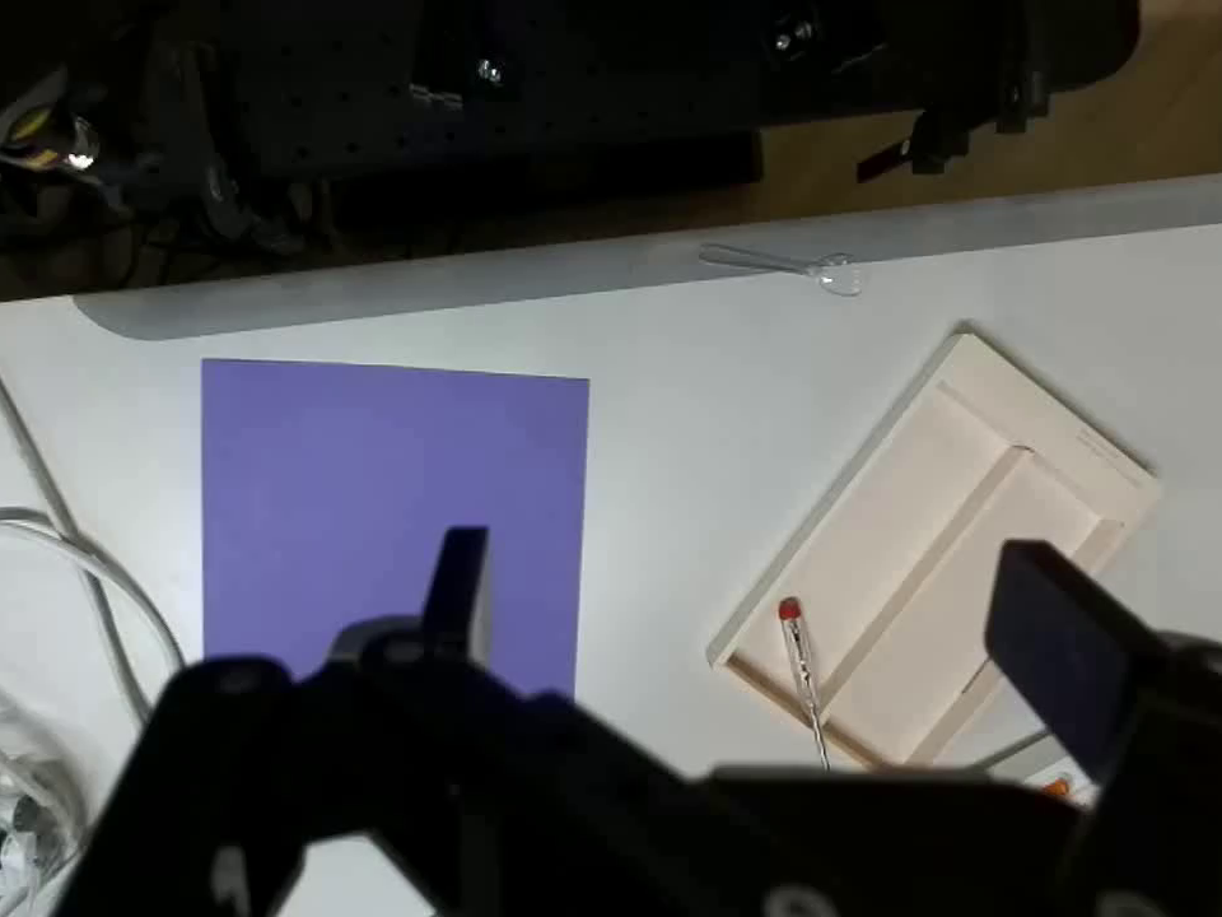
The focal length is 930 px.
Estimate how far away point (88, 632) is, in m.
0.638
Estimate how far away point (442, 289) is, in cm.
62.6
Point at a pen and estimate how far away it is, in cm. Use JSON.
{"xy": [789, 609], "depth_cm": 67.3}
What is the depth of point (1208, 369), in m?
0.680
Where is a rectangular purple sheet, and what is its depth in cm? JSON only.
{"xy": [365, 456], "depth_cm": 63.6}
